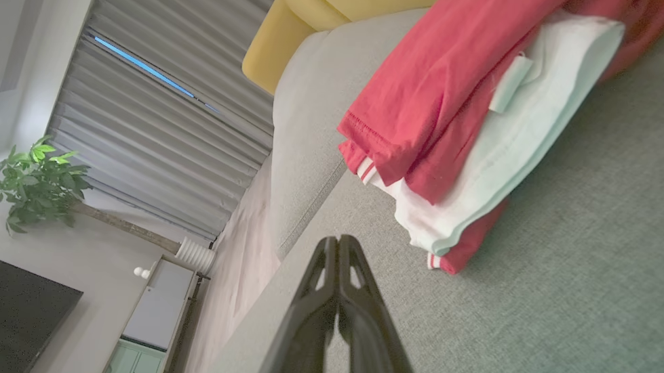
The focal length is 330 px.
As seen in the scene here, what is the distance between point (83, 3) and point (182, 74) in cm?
97.9

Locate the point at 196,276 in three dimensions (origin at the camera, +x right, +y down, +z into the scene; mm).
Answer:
(-1260, 836, 3030)

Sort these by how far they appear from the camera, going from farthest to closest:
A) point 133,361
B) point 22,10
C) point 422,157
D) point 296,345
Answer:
point 22,10
point 133,361
point 422,157
point 296,345

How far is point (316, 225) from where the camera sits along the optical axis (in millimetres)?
416

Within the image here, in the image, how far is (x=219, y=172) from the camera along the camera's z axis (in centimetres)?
388.3

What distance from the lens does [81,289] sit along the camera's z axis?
262.0cm

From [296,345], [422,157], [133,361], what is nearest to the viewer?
[296,345]

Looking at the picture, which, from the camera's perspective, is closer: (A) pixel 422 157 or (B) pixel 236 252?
(A) pixel 422 157

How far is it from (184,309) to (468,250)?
293.5cm

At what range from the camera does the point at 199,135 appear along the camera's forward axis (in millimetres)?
3703

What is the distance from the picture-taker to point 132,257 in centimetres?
321.0

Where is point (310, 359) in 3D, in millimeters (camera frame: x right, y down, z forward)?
(-4, 35, 65)

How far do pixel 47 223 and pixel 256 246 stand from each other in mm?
2207

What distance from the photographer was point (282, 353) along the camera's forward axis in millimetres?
64

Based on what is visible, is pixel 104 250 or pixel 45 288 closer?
pixel 45 288

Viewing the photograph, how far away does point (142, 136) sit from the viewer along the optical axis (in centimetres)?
363.1

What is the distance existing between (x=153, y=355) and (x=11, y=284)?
1.153 metres

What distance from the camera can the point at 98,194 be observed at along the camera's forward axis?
367.8cm

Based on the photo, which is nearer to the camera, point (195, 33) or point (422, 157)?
point (422, 157)

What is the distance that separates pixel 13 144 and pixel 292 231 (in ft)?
14.101

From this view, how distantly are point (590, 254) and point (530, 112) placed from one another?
67mm

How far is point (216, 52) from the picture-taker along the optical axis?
343.4cm

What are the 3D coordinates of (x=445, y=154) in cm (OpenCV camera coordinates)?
(5.9, -1.7, 17.4)
